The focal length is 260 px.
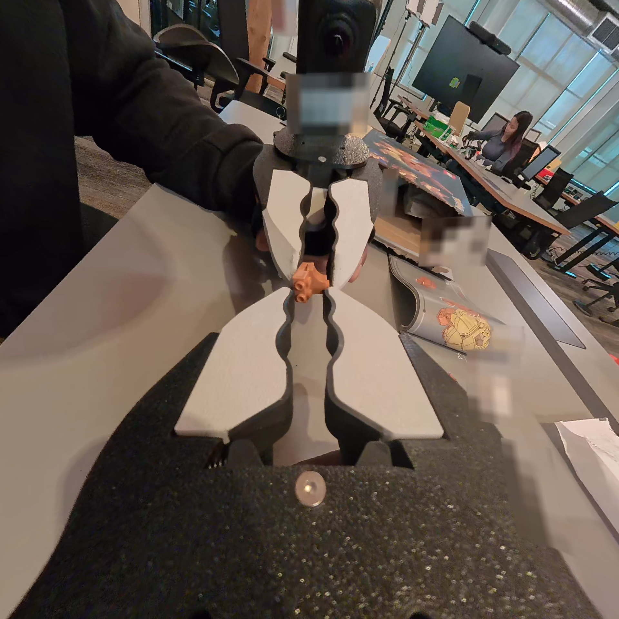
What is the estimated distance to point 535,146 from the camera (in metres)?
3.389

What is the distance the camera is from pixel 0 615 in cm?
9.7

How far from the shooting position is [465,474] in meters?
0.056

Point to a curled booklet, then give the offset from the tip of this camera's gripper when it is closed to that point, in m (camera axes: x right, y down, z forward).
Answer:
(448,321), offset (0.147, 0.022, 0.129)

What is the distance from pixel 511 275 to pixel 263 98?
2.117 meters

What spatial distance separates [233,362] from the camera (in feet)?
0.269

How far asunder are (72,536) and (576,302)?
15.044 feet

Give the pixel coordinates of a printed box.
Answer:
[418, 174]

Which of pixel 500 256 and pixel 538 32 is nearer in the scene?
pixel 500 256

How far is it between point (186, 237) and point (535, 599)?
0.967 feet

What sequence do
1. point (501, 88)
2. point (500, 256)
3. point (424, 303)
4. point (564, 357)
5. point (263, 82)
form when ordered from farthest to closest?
point (501, 88)
point (263, 82)
point (500, 256)
point (564, 357)
point (424, 303)

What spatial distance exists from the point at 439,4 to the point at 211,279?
5704mm

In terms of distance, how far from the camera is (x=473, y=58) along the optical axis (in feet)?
14.041

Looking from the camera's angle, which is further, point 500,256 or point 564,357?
point 500,256

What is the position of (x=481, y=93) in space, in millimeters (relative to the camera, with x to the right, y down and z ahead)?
(3104, -3908, 4695)

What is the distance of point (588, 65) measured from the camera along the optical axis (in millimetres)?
4958

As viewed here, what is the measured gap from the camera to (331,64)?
16.3 cm

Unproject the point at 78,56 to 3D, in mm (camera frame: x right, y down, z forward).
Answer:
(-202, -222, 228)

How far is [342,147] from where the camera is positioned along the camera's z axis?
0.645ft
